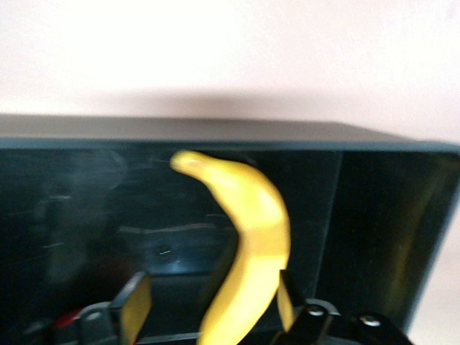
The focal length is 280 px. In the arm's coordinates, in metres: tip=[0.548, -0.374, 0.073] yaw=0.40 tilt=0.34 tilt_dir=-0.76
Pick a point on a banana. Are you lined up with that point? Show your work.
Banana: at (253, 203)
Where the gripper would land: (206, 213)
Offset right in the picture ≈ 0.034 m
Offset up in the picture ≈ 0.021 m
Picture right, in the arm's axes = (cos(yaw), sin(yaw)) = (cos(0.40), sin(0.40)) = (0.921, 0.389)
Picture up, in the arm's axes = (-sin(yaw), cos(yaw)) = (-0.389, 0.921)
Move = offset right × picture right + offset up × picture up = 0.034 × (0.921, 0.389) + 0.021 × (-0.389, 0.921) = (0.023, 0.033) m
Target = tip + move = (0.548, -0.374) + (0.023, 0.033) = (0.571, -0.341) m
Distance to move = √(0.023² + 0.033²) = 0.040 m
Lined up (within 0.02 m)? 0.040 ≥ 0.02, so no
